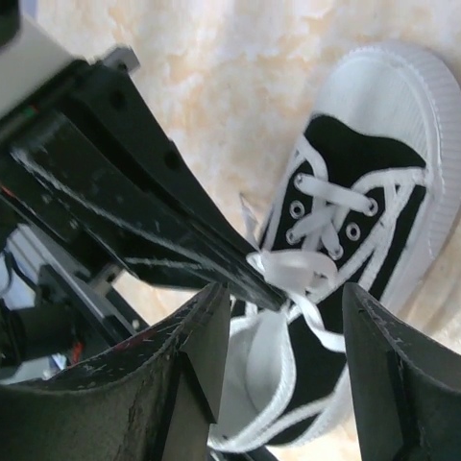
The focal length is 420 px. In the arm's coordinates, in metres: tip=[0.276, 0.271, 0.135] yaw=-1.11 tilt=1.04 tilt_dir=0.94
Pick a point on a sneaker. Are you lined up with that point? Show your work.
Sneaker: at (366, 206)
Going straight down, the gripper lands at: (380, 274)
Gap right in the picture ≈ -0.005 m
Gap up in the picture ≈ 0.034 m
Picture right, in the arm's axes = (cos(yaw), sin(yaw)) = (cos(-1.11), sin(-1.11)) = (0.445, -0.896)
Picture up, in the arm's axes = (-sin(yaw), cos(yaw)) = (0.896, 0.445)
Move = gap right × picture right + gap up × picture up = -0.005 × (0.445, -0.896) + 0.034 × (0.896, 0.445) = (0.028, 0.020) m
Goal = tip + move = (0.276, 0.271) + (0.028, 0.020) = (0.304, 0.291) m
Distance to move = √(0.028² + 0.020²) = 0.034 m
Lined up (within 0.02 m)? 0.034 ≥ 0.02, so no
